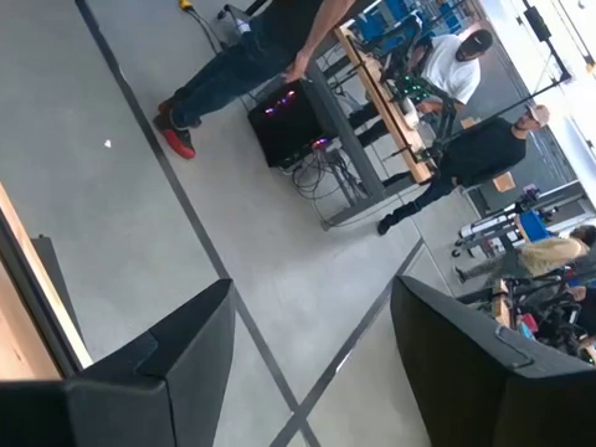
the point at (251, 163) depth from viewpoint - 9 feet
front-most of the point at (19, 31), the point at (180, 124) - the point at (19, 31)
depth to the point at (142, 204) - 6 feet
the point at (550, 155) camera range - 14 feet
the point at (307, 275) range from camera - 9 feet
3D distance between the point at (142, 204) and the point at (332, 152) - 6 feet
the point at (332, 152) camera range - 10 feet
